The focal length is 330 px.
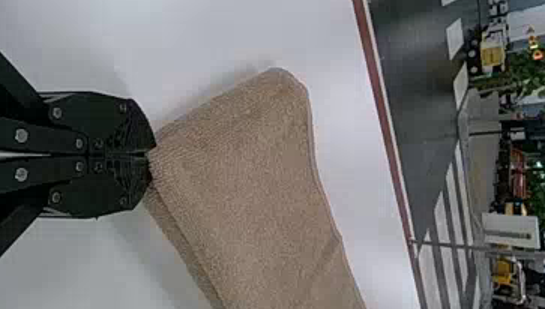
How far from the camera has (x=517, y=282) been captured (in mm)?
7346

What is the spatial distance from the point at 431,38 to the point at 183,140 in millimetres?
5456

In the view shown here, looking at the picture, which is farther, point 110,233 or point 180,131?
point 180,131

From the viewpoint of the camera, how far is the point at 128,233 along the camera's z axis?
7.93 inches

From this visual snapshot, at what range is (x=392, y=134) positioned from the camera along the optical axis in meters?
3.13

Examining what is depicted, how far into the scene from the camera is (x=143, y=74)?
8.49 inches

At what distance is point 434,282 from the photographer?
3.99m

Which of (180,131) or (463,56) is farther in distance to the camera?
(463,56)

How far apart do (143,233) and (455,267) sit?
5887mm

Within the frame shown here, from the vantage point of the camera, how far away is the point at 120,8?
20.6cm

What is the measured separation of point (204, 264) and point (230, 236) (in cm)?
2.9

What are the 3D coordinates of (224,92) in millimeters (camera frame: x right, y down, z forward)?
(-41, -53, 276)

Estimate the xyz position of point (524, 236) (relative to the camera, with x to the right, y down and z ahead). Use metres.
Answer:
(4.798, 1.560, 6.253)

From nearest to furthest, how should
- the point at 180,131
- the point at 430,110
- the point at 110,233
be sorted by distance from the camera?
1. the point at 110,233
2. the point at 180,131
3. the point at 430,110

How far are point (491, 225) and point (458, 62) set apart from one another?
3322mm

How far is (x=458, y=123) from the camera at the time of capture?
5894 mm

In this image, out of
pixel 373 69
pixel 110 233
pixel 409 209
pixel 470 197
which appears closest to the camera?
pixel 110 233

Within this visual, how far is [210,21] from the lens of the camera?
0.27 metres

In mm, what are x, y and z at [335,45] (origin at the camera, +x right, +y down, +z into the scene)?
(85, -148, 442)

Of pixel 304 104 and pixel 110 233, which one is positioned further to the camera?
pixel 304 104

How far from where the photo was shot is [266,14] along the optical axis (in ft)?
1.07

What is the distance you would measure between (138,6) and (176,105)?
2.76 inches

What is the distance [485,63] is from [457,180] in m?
3.58
